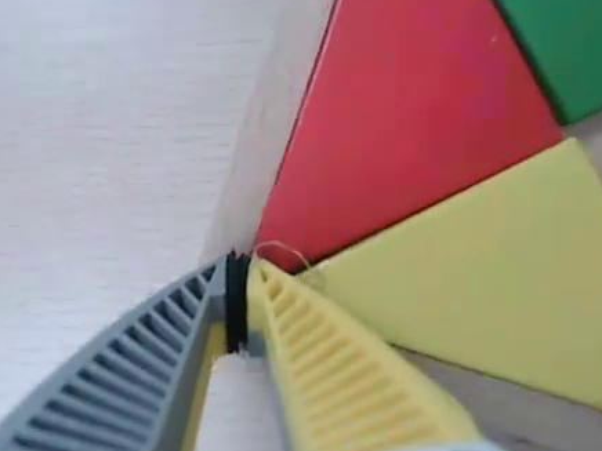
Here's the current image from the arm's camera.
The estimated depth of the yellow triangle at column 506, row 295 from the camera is 5.3 inches.
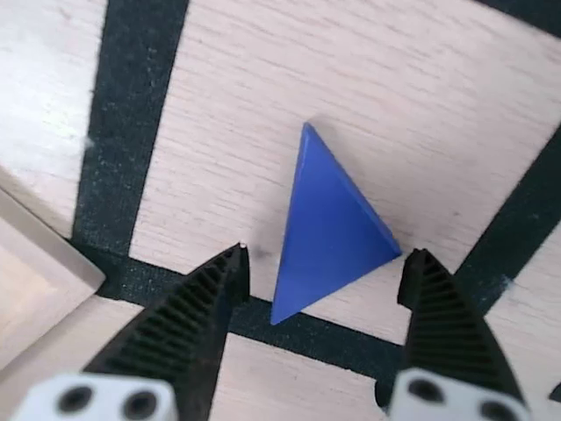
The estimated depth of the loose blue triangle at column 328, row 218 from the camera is 4.4 inches.
